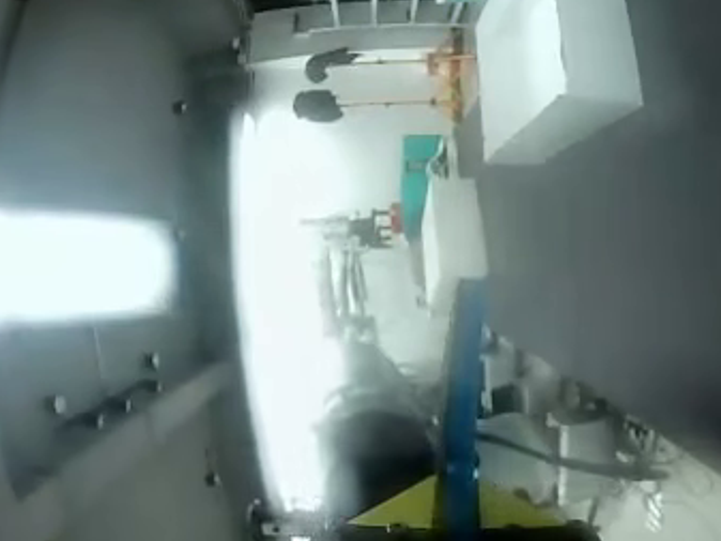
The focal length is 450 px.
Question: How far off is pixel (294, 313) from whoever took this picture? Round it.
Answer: 458 cm

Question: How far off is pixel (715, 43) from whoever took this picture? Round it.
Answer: 27 cm

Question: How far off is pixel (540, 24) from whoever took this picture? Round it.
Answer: 46 cm

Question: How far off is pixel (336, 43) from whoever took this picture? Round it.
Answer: 476 cm

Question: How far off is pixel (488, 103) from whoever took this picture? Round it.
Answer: 72 cm

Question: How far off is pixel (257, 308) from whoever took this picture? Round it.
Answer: 459 cm

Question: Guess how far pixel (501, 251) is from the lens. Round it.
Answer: 108 cm

